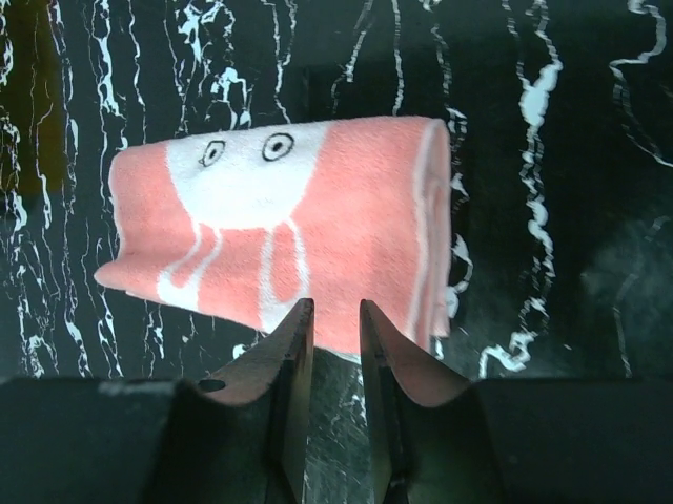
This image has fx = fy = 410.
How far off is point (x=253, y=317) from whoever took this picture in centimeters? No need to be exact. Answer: 24 cm.
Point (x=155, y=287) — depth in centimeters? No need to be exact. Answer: 27 cm.
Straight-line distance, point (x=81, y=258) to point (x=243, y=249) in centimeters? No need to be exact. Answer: 22 cm.
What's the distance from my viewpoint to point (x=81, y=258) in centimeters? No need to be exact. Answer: 38 cm.
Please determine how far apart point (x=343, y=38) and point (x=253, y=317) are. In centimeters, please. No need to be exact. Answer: 17 cm.
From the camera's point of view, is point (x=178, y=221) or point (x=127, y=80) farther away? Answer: Point (x=127, y=80).
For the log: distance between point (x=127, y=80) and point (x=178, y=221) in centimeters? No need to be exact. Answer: 13 cm.
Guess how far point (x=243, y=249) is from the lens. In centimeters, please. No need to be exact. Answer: 25 cm.
